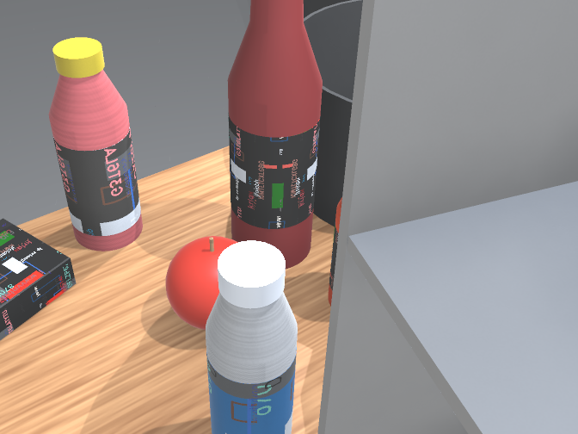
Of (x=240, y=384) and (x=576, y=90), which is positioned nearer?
(x=576, y=90)

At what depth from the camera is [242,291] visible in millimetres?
300

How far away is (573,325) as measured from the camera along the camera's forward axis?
0.227 metres

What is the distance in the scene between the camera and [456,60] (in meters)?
0.225

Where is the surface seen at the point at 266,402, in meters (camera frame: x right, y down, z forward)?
(-0.011, 0.090, 0.341)

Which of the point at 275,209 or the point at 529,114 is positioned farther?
the point at 275,209

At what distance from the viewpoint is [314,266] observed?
0.512 meters

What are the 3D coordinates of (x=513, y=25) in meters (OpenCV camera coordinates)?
(0.072, -0.061, 0.224)

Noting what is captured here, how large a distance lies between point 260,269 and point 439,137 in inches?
4.09

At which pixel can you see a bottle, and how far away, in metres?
[251,344], 0.316 metres

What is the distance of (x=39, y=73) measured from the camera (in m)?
2.298

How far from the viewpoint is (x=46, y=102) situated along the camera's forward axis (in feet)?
7.084

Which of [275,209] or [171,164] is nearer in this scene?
[275,209]

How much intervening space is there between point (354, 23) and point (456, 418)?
1.196 ft

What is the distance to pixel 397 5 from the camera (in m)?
0.204

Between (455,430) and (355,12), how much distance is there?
36.9 cm

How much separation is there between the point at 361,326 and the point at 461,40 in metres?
0.129

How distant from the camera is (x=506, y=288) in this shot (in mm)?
239
